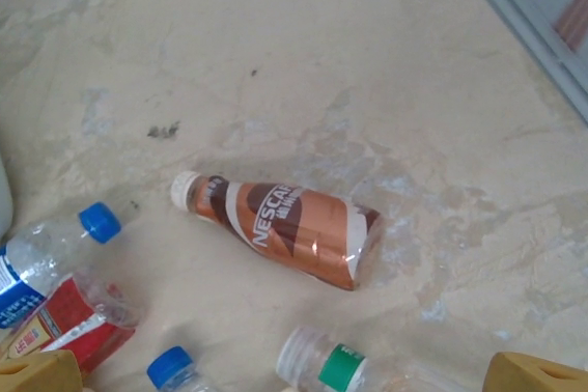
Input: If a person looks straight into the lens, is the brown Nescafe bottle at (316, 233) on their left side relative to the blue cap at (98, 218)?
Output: yes
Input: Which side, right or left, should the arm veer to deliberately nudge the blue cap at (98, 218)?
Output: left
